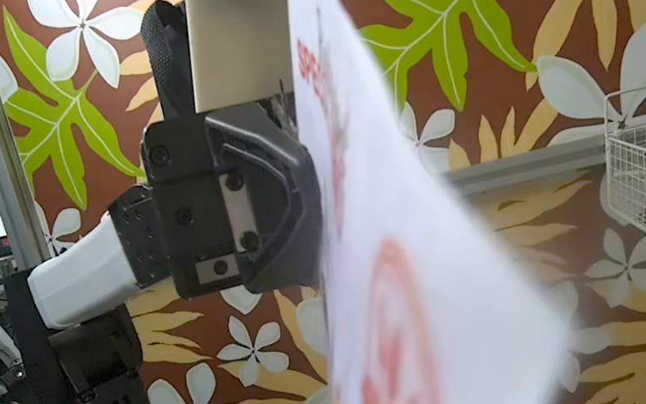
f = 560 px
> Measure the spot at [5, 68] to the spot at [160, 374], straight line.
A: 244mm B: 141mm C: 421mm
C
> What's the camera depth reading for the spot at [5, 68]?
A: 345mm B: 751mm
B
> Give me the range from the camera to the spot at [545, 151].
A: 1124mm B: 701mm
B
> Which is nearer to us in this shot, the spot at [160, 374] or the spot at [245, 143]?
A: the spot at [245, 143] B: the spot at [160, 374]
A
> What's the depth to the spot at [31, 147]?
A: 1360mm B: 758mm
B
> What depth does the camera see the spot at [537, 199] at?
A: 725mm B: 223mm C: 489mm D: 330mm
A
